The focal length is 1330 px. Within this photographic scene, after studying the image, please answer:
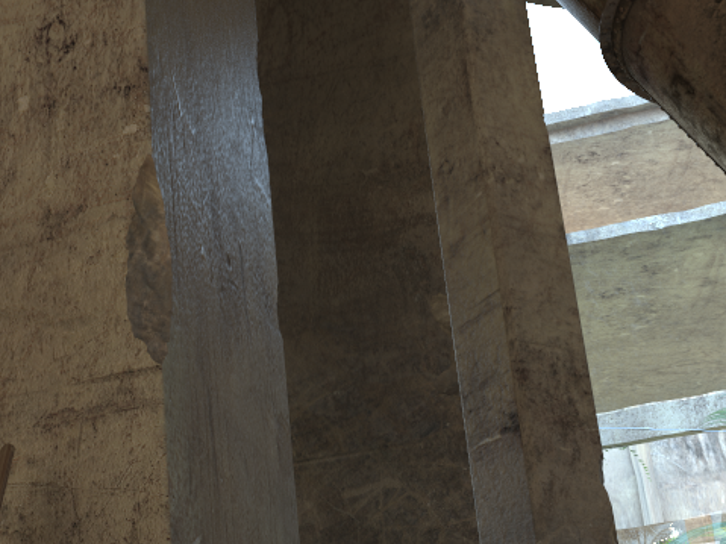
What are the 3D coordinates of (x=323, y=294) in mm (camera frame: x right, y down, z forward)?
(-210, 123, 7016)

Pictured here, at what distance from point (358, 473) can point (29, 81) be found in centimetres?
352

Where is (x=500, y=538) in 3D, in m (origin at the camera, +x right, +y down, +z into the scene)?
(0.44, 0.86, 4.27)

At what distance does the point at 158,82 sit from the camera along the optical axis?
3.48 metres

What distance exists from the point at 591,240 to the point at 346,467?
38880mm

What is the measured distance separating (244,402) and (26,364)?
724 millimetres

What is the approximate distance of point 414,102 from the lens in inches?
290

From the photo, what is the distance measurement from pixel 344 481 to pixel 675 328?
138 ft

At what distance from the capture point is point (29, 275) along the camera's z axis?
325cm

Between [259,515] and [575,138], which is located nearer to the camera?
[259,515]

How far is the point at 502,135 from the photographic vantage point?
478 centimetres

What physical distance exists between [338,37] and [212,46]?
361 centimetres

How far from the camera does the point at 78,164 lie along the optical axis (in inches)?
132

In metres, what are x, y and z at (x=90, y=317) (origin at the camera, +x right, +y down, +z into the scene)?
(-0.65, 0.11, 3.16)

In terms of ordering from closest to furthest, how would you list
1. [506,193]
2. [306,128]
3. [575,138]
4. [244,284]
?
[244,284] → [506,193] → [306,128] → [575,138]

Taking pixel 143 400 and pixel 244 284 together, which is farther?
pixel 244 284

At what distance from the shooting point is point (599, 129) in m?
46.3

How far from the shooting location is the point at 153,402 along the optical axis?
119 inches

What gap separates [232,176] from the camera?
4030 mm

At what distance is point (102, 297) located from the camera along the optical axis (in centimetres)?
317

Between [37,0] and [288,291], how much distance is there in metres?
3.61

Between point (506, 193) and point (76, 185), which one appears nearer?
point (76, 185)

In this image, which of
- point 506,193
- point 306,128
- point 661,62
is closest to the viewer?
point 506,193
